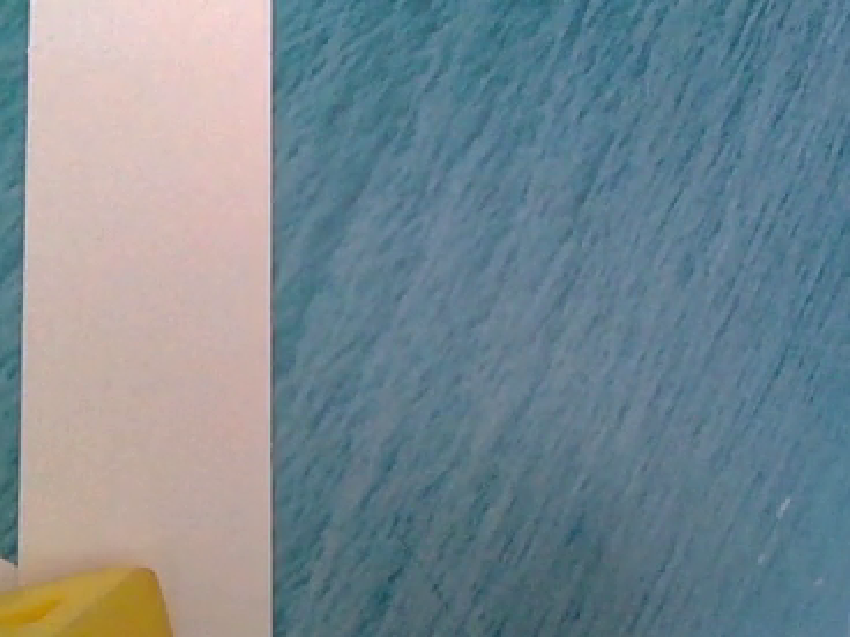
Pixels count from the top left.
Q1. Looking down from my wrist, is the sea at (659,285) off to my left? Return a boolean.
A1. false

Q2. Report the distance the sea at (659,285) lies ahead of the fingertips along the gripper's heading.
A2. about 0.041 m

